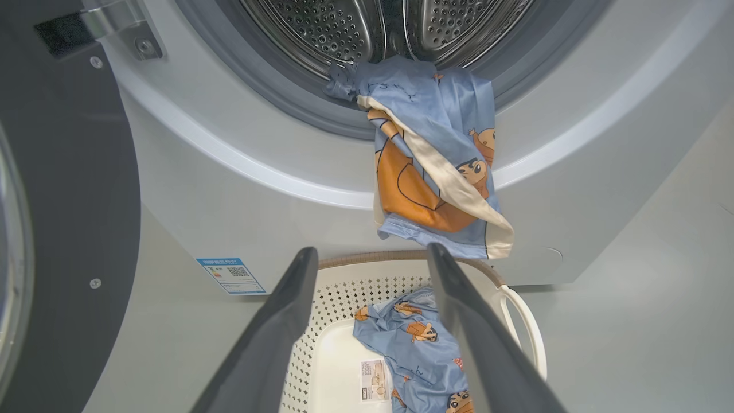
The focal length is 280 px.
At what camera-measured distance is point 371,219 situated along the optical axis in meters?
0.33

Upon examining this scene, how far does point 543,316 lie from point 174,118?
0.56 metres

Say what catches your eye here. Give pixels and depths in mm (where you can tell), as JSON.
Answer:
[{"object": "drum", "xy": [321, 22]}, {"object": "gasket", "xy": [275, 86], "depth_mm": 242}]

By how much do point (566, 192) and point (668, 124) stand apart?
101 mm

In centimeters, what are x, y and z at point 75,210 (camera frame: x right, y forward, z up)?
(-18.0, 16.8, -0.4)

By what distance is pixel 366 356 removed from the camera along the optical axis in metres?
0.41

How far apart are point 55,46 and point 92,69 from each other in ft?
0.07

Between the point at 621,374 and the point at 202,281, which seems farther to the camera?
the point at 202,281

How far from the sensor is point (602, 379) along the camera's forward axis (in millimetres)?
370

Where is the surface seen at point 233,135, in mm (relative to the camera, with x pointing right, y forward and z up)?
(-129, 276, 66)

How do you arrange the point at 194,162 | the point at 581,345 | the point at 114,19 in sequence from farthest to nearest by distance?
the point at 581,345 > the point at 194,162 > the point at 114,19

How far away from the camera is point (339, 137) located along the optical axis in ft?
0.91

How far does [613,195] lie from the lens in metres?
0.30

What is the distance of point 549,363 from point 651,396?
0.13 m

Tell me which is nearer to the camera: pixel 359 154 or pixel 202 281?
pixel 359 154

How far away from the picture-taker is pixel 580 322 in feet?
1.40

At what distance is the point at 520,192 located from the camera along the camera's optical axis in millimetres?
294

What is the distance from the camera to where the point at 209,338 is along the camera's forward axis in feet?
1.51
